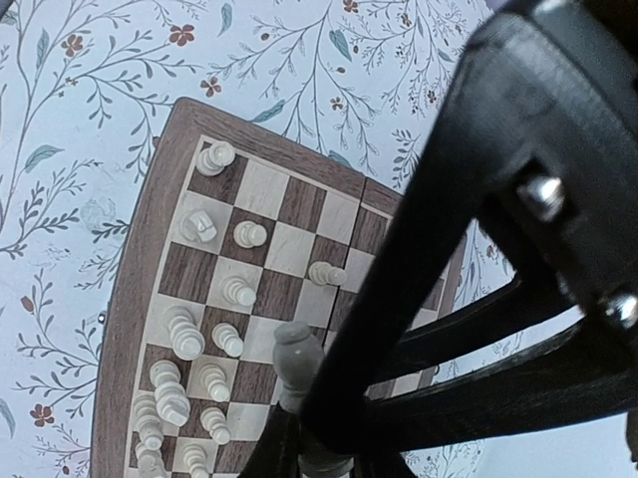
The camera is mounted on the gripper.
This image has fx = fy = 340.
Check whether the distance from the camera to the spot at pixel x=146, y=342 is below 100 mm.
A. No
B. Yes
A. No

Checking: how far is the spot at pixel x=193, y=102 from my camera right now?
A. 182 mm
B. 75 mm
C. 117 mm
A. 182 mm

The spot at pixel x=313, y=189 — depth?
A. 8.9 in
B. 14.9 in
A. 8.9 in

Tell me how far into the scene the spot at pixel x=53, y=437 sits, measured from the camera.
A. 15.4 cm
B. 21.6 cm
A. 15.4 cm

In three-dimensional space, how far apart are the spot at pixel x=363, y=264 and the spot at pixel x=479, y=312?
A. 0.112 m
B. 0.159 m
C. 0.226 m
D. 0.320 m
B. 0.159 m

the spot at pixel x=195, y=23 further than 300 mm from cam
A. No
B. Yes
A. No

